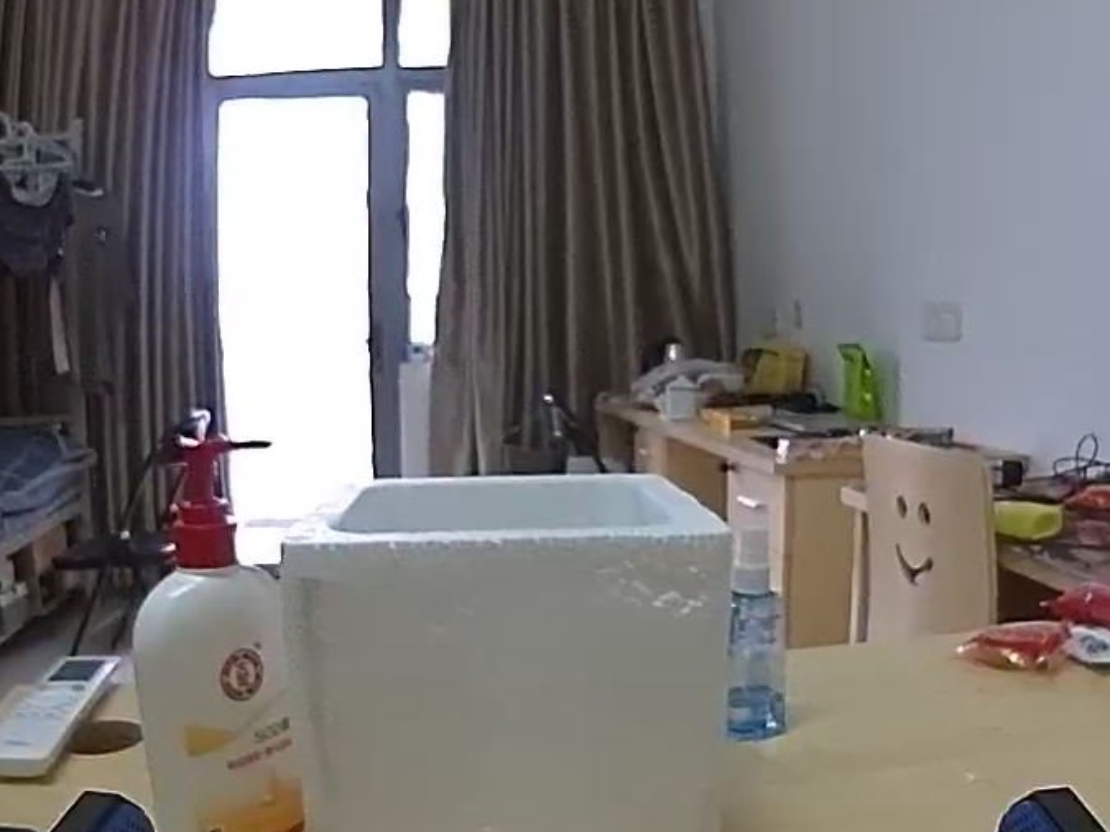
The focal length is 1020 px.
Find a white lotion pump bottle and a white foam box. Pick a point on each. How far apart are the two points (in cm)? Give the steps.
White lotion pump bottle: at (214, 689), depth ≈ 38.5 cm
White foam box: at (505, 651), depth ≈ 37.7 cm
Difference across the image ≈ 12.0 cm
Depth difference = 38.5 - 37.7 = 0.8 cm
Total distance = √(difference across the image² + depth difference²) = √(12.0² + 0.8²) = 12.0 cm
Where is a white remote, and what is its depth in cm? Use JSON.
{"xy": [50, 711], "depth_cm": 55.4}
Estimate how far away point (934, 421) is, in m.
2.35
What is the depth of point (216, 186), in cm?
359.8
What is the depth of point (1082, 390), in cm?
175.7
